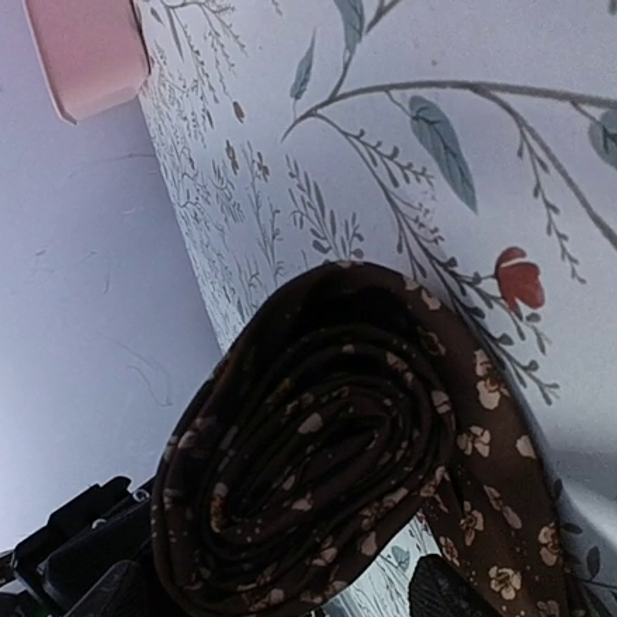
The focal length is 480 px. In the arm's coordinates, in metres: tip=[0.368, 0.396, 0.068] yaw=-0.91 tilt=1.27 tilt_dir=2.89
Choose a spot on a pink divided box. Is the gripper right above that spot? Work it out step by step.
Pink divided box: at (90, 45)
Spot straight below the gripper: (461, 492)
Gap right in the image ≈ -0.381 m
Gap up in the image ≈ -0.055 m (measured parallel to the ground, though from here the point appears above the landing spot)
Image right, in the arm's axes = (cos(yaw), sin(yaw)) = (cos(-0.91), sin(-0.91)) = (0.614, -0.790)
Image up, in the arm's axes = (-sin(yaw), cos(yaw)) = (0.790, 0.614)
Move = gap right × image right + gap up × image up = -0.381 × (0.614, -0.790) + (-0.055) × (0.790, 0.614) = (-0.277, 0.267) m
Target = tip + move = (0.368, 0.396) + (-0.277, 0.267) = (0.091, 0.663) m
Length of the move = √((-0.277)² + 0.267²) = 0.385 m
Lined up (within 0.02 m)? 0.385 ≥ 0.02, so no
